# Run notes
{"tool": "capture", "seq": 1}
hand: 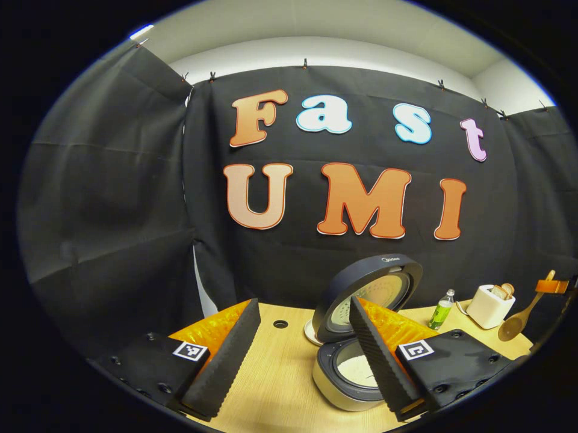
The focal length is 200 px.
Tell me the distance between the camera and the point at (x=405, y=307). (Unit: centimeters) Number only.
71.6

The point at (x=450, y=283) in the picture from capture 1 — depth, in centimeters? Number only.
65.4

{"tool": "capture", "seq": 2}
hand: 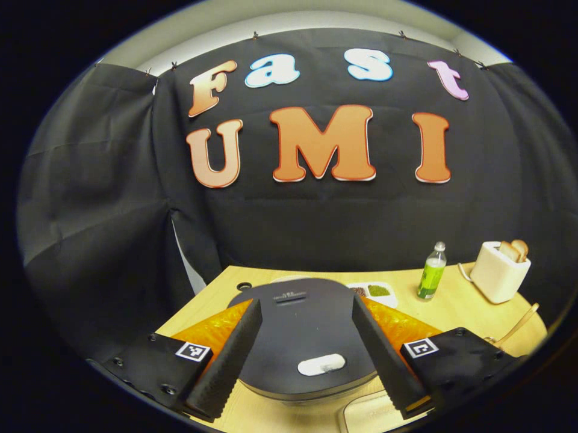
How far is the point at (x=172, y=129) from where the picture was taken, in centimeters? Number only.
78.8

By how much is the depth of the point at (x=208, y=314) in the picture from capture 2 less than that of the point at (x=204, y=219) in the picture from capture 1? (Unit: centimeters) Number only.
42.3

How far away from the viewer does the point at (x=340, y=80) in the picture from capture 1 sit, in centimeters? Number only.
66.8

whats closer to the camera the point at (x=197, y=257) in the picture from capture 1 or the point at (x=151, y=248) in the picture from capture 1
point at (x=151, y=248) in the picture from capture 1

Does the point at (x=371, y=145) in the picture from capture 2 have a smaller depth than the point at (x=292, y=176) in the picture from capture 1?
Yes.

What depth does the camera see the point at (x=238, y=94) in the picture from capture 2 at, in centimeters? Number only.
62.9

